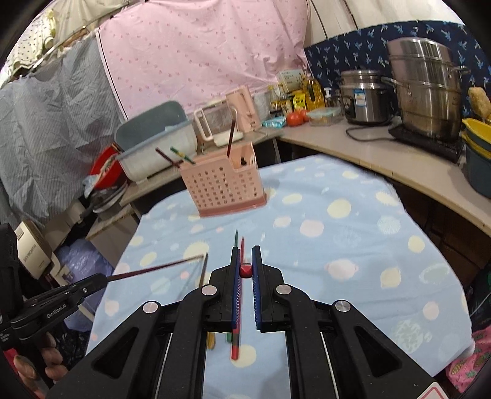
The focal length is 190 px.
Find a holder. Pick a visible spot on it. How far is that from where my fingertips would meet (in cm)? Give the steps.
Where the fingertips would meet: at (248, 259), depth ≈ 12.9 cm
Holder: at (222, 186), depth ≈ 44.6 cm
Ahead = object depth - fingertip depth = 44.6 - 12.9 = 31.7 cm
Right of the fingertips ≈ -5.8 cm
Down from the fingertips ≈ -8.4 cm
Straight-line distance = √(ahead² + right² + down²) = √(31.7² + (-5.8)² + (-8.4)²) = 33.3 cm
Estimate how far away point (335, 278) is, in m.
0.244
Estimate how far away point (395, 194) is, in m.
0.365
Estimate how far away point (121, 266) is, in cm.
39.8
